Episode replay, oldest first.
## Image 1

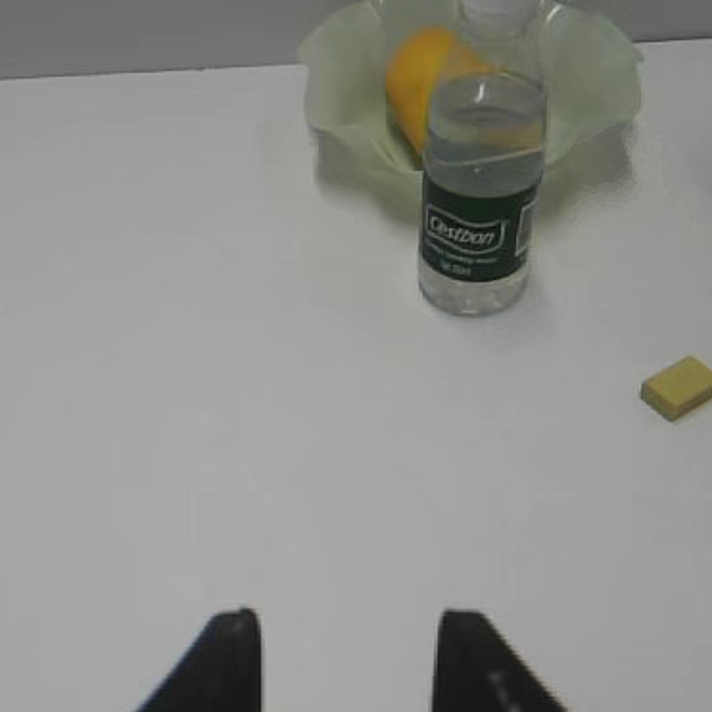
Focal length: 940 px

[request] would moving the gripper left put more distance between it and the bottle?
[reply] Yes
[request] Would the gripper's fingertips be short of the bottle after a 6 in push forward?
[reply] Yes
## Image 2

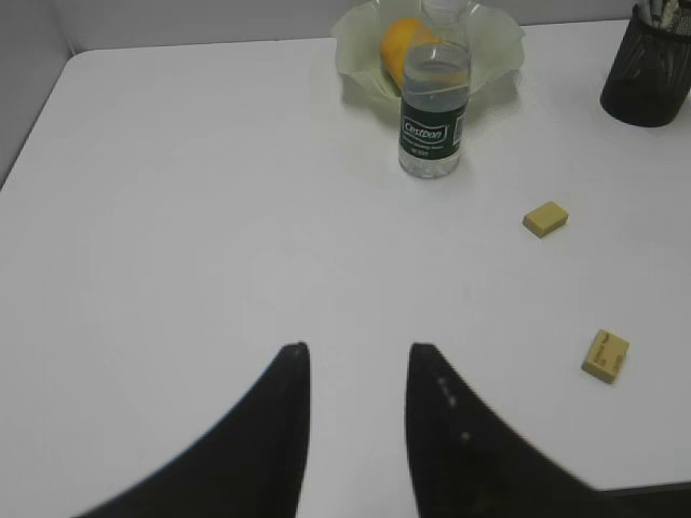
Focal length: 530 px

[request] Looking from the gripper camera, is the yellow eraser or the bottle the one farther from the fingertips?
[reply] The bottle
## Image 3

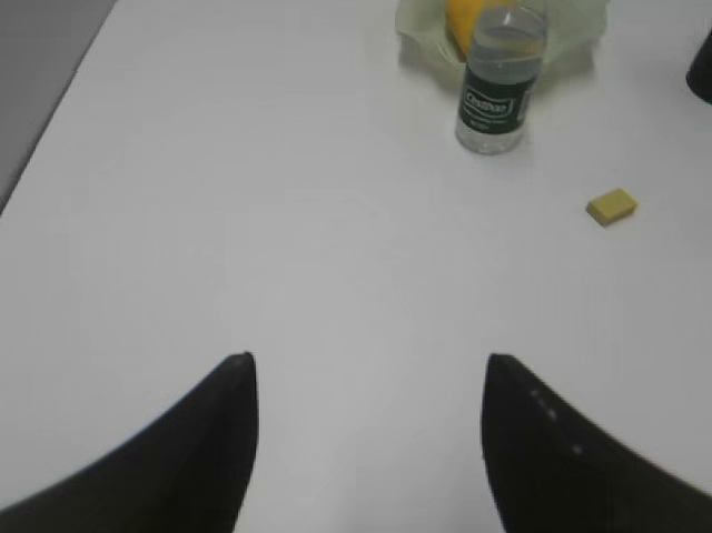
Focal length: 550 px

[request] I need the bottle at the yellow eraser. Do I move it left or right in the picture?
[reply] Right
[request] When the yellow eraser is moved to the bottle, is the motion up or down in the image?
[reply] Up
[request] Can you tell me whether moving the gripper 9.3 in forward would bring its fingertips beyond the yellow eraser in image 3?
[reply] No
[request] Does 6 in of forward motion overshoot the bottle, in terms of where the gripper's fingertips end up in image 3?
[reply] No
